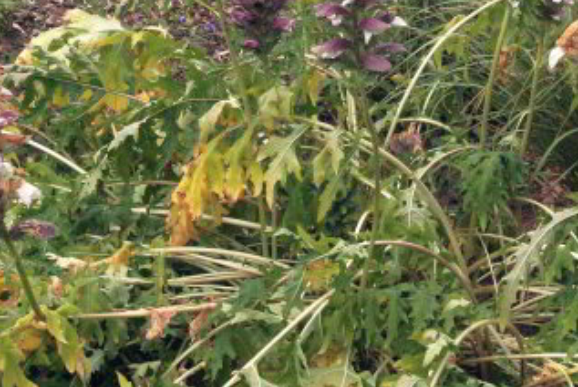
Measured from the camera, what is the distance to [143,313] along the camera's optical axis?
9.70ft

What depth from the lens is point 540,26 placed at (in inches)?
122

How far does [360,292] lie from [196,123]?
68 cm

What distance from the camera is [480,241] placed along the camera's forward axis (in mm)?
3528

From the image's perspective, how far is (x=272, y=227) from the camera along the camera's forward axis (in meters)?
3.27

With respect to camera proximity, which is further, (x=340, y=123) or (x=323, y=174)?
(x=340, y=123)

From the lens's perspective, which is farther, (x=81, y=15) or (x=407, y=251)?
(x=81, y=15)

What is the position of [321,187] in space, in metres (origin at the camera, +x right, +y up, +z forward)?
(0.09, 0.02, 3.51)

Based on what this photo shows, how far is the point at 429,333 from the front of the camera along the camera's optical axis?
286 centimetres

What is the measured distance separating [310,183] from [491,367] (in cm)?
74

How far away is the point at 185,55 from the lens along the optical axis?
3.37 metres

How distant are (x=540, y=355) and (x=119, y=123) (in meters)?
1.32

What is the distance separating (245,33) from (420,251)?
642mm

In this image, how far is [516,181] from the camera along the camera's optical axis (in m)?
3.09

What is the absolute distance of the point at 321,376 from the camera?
9.60 feet

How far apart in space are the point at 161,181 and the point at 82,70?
0.48 meters

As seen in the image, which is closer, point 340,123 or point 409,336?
point 409,336

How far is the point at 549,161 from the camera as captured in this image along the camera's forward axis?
4021 millimetres

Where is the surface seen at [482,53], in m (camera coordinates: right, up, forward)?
(0.65, 0.47, 4.31)

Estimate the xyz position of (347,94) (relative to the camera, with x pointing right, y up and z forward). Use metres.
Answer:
(0.17, 0.29, 3.74)

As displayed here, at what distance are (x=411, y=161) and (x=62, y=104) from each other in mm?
1007
